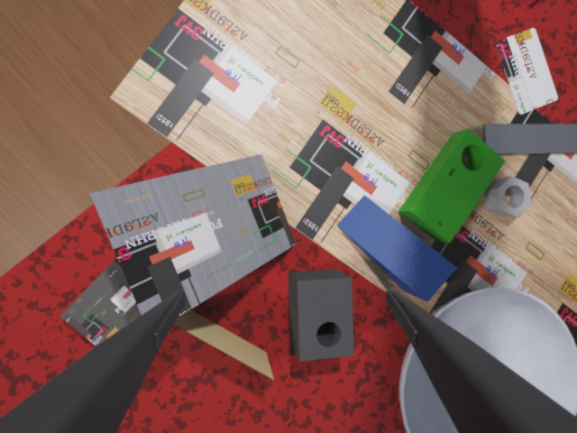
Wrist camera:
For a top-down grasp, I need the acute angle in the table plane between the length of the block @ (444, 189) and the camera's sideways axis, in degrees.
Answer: 53
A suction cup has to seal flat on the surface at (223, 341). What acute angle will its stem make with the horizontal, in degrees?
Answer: 0
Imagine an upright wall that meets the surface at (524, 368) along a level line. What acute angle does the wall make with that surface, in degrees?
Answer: 54
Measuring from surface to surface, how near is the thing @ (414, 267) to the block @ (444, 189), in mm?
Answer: 14
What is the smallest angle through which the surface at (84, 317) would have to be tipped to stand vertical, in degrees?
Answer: 90
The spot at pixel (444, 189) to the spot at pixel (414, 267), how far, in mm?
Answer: 85
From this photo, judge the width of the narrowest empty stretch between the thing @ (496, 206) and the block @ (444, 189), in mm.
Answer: 14
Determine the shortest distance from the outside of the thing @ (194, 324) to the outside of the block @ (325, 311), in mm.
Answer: 26
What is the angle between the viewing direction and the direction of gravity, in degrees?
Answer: 10
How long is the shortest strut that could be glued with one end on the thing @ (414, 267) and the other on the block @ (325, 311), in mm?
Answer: 34
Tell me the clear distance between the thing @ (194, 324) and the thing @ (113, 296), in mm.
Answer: 21
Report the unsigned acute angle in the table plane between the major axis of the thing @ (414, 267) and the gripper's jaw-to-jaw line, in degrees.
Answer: 44
